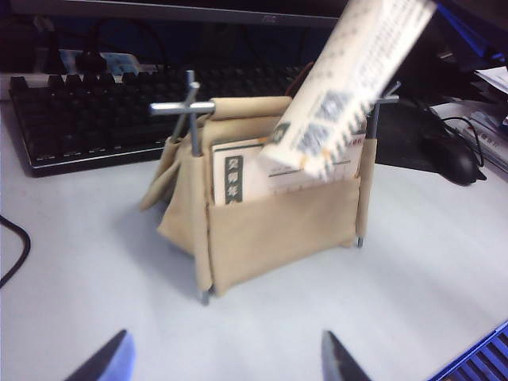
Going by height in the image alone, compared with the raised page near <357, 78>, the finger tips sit lower.
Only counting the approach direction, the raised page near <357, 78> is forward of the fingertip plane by 0.156 meters.
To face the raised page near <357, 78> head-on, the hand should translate 0.065 meters right and 0.034 meters up.
